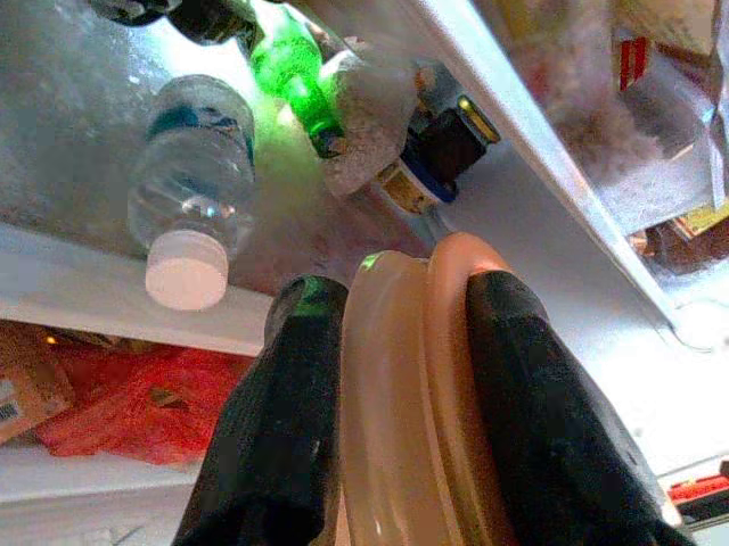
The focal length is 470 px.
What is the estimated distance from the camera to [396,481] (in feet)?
0.21

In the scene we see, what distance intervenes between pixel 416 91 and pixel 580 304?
0.26 meters

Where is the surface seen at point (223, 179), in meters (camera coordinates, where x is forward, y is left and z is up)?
(0.198, 0.061, 0.040)

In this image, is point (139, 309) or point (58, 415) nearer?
point (139, 309)

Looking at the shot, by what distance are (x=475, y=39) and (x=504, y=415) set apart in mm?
71

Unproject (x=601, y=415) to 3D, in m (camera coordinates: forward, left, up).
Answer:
(0.060, -0.030, -0.019)

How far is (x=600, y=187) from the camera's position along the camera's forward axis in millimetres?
198

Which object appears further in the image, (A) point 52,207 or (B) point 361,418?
(A) point 52,207

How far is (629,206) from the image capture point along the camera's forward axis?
0.22 meters

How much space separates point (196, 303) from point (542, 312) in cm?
13.8

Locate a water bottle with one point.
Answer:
(195,183)

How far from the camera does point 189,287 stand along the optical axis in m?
0.17

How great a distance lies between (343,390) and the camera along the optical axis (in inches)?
2.87

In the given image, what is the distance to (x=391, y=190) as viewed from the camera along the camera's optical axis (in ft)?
1.63

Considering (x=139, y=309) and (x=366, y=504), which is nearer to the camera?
(x=366, y=504)

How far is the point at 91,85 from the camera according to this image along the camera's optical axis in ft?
0.77

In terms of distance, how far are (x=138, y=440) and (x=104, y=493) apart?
0.185 feet

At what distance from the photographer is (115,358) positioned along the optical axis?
32.9 cm
